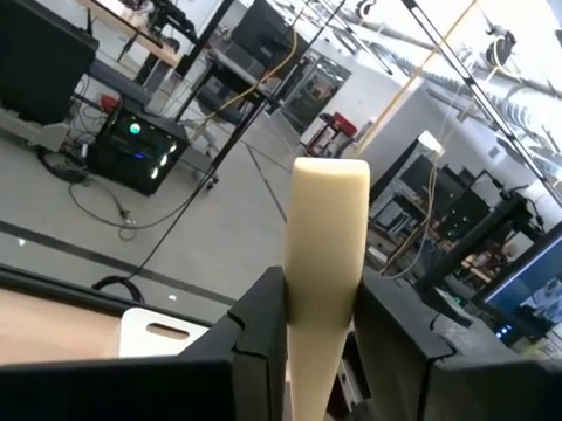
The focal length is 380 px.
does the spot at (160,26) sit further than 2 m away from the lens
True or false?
True.
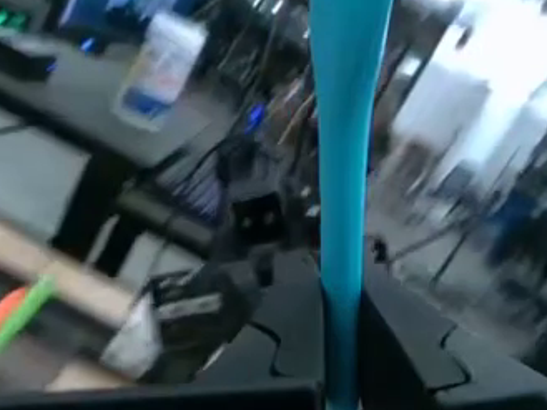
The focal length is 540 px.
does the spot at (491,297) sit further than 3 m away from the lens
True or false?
True.
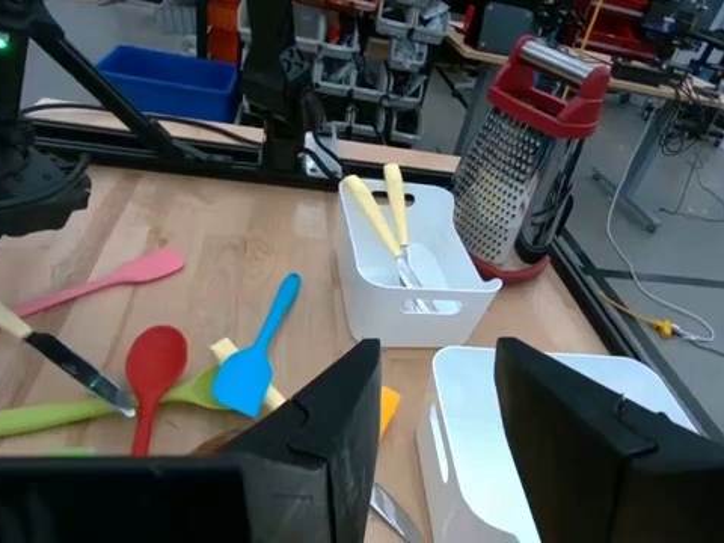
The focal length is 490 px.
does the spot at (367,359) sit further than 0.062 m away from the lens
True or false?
True.
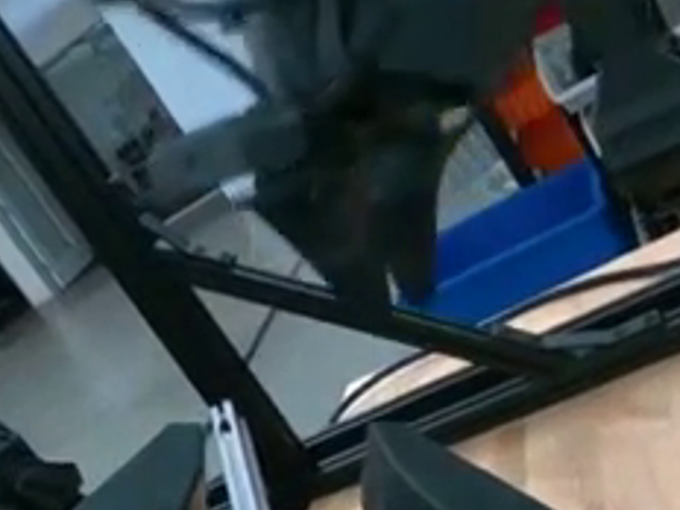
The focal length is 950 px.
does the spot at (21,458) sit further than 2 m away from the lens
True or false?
False.
